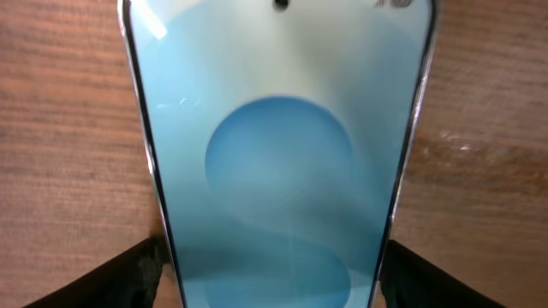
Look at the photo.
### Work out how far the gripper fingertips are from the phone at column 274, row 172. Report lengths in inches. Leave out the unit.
1.2

